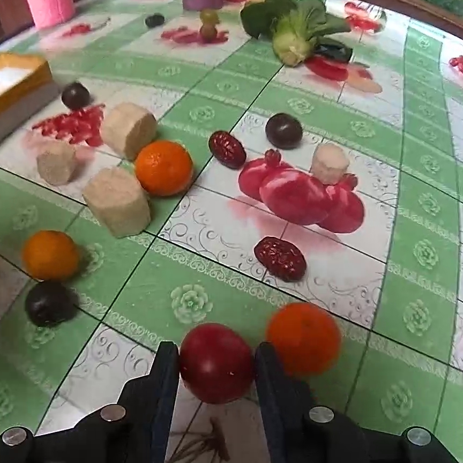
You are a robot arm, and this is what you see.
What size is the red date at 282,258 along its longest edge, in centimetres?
About 2.9 cm.

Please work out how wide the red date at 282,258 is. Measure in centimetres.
About 2.0 cm.

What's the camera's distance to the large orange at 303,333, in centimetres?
About 14.0 cm.

